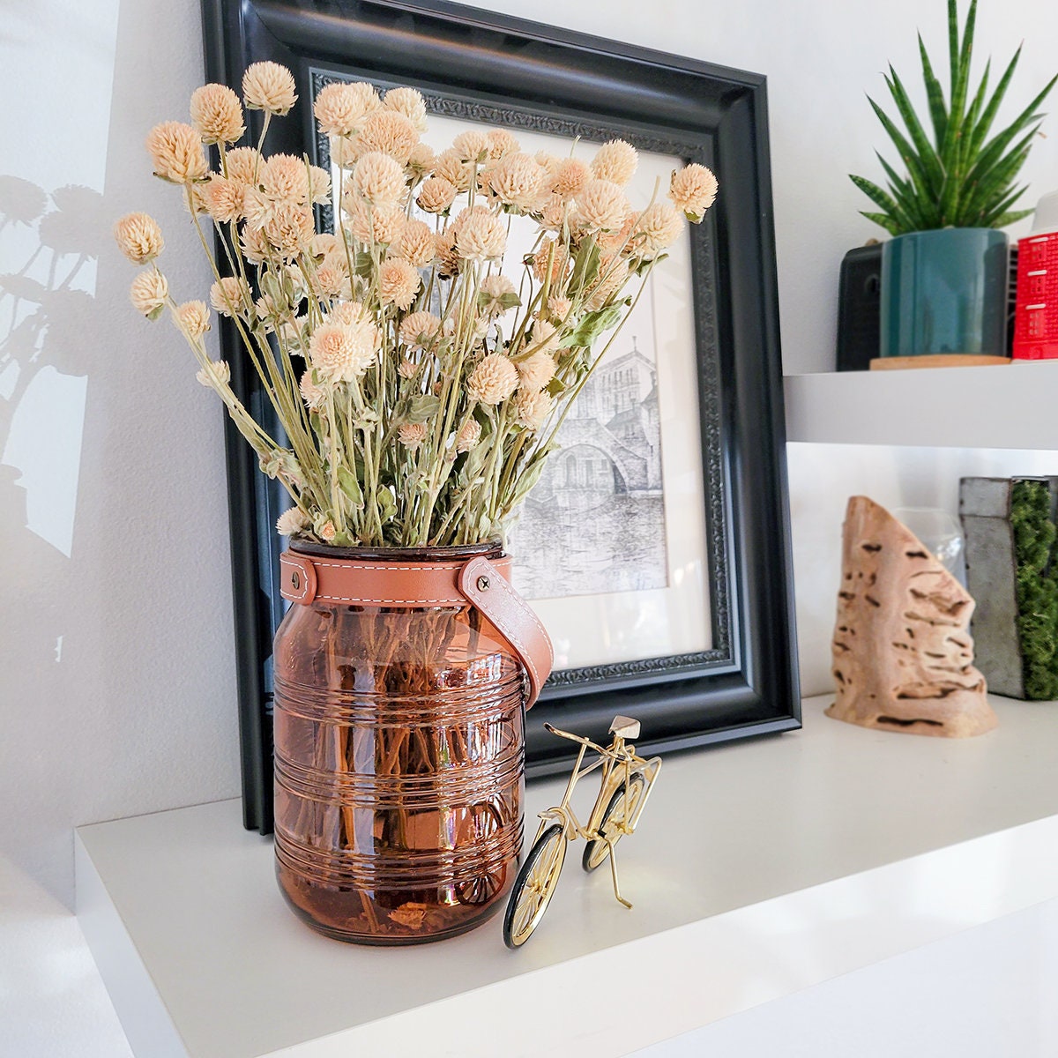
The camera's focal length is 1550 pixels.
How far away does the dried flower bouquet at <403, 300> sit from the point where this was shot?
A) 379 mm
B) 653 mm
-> B
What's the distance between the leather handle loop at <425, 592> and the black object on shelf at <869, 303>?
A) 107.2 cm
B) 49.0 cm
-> B
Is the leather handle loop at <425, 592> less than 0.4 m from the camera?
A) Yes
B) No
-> B
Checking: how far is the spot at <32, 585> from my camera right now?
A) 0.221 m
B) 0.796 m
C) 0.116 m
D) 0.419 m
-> B
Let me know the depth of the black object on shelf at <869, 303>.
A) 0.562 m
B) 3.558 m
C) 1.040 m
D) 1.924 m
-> C
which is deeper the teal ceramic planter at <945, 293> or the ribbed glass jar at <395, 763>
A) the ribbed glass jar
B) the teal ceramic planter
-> B
